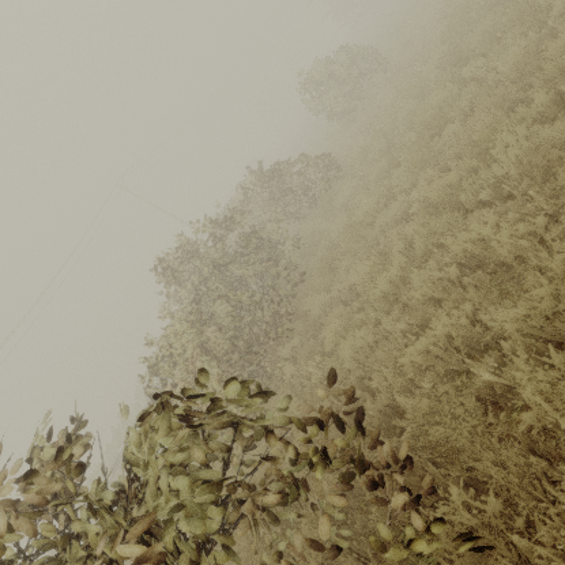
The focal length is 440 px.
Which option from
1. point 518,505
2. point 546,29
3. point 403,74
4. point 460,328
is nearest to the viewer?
point 518,505

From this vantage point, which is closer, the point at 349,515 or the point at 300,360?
the point at 349,515

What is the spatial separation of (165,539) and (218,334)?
6229 mm

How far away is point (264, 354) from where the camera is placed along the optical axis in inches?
386

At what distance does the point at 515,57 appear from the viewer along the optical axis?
6.27 meters

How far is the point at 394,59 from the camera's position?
15.9 metres

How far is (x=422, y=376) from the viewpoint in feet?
16.2

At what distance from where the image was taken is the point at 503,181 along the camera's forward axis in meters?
5.92

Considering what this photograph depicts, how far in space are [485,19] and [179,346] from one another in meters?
8.68

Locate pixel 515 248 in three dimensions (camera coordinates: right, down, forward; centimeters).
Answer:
(221, -34, 456)

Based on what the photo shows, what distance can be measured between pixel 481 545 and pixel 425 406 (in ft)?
3.76

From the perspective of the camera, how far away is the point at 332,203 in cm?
1244

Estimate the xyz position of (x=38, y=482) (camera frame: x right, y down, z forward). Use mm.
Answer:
(-1542, 1263, 2592)

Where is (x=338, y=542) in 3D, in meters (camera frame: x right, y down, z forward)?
(0.51, 2.55, 4.45)

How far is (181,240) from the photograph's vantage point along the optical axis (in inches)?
431

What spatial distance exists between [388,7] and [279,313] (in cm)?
2480

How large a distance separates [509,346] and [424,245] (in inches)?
105

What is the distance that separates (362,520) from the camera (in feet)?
15.2

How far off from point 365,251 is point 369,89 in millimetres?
9603

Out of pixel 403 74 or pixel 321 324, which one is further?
pixel 403 74

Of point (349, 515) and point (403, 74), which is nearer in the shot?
point (349, 515)

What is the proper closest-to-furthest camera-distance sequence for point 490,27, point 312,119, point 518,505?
1. point 518,505
2. point 490,27
3. point 312,119

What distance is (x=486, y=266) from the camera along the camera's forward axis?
5480mm
